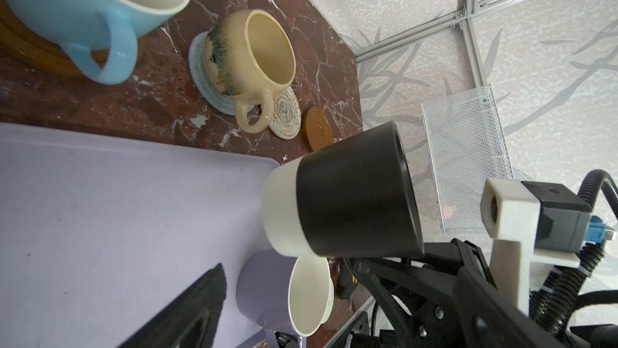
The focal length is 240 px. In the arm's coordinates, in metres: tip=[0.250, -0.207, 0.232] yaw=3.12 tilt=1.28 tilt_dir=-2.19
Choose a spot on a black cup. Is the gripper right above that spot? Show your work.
Black cup: pixel (354, 191)
Going straight down, the gripper lands at: (88, 277)
Offset right in the picture ~ 0.032 m
Offset up in the picture ~ 0.044 m
Picture right, in the arm's axes = (cos(yaw), sin(yaw)) = (cos(3.12), sin(3.12)) = (-1.000, 0.022)
Picture up, in the arm's axes = (-sin(yaw), cos(yaw)) = (-0.022, -1.000)
Move = offset right * picture right + offset up * picture up = 0.032 * (-1.000, 0.022) + 0.044 * (-0.022, -1.000) = (-0.033, -0.043) m
Target = tip + move = (0.250, -0.207) + (-0.033, -0.043) = (0.217, -0.250) m
Length of the move = sqrt((-0.033)**2 + (-0.043)**2) = 0.054 m
Lined up (within 0.02 m)? 0.054 >= 0.02, so no
